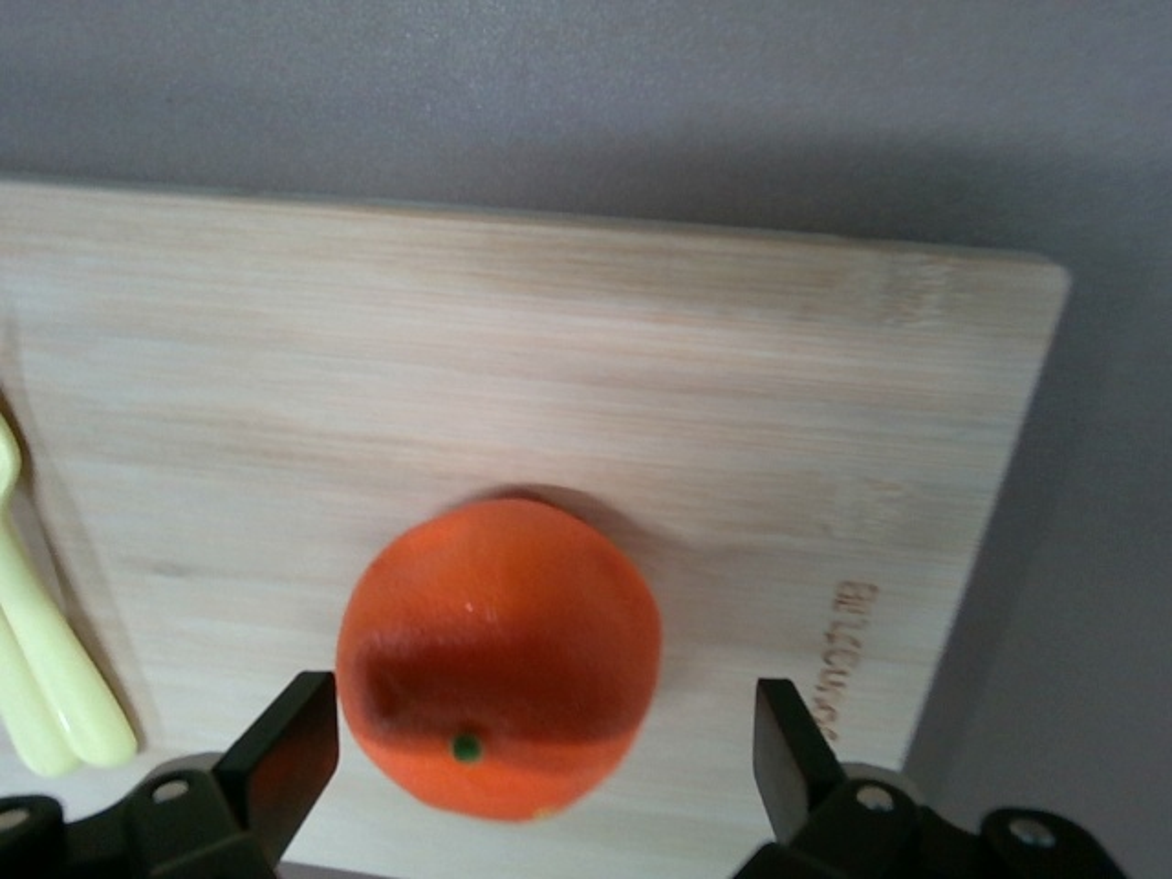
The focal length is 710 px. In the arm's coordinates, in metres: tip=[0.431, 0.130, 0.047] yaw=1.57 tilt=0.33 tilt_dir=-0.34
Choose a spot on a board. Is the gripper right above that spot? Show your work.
Board: pixel (550, 365)
Spot straight below the gripper: (547, 715)
Error right in the image ≈ -0.002 m
Error up in the image ≈ 0.074 m
Image right, in the arm's axes = (cos(yaw), sin(yaw)) = (cos(1.57), sin(1.57)) = (0.001, 1.000)
Image up, in the arm's axes = (-sin(yaw), cos(yaw)) = (-1.000, 0.001)
Move = error right × image right + error up × image up = -0.002 × (0.001, 1.000) + 0.074 × (-1.000, 0.001) = (-0.074, -0.002) m
New position = tip + move = (0.431, 0.130) + (-0.074, -0.002) = (0.357, 0.128) m
Distance to move = √((-0.074)² + (-0.002)²) = 0.074 m
Lined up (within 0.02 m)? 0.074 ≥ 0.02, so no
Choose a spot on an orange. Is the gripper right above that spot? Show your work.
Orange: pixel (497, 654)
Spot straight below the gripper: (547, 715)
Error right in the image ≈ -0.007 m
Error up in the image ≈ 0.026 m
Image right, in the arm's axes = (cos(yaw), sin(yaw)) = (cos(1.57), sin(1.57)) = (0.001, 1.000)
Image up, in the arm's axes = (-sin(yaw), cos(yaw)) = (-1.000, 0.001)
Move = error right × image right + error up × image up = -0.007 × (0.001, 1.000) + 0.026 × (-1.000, 0.001) = (-0.026, -0.007) m
New position = tip + move = (0.431, 0.130) + (-0.026, -0.007) = (0.405, 0.123) m
Distance to move = √((-0.026)² + (-0.007)²) = 0.027 m
Lined up (within 0.02 m)? 0.027 ≥ 0.02, so no
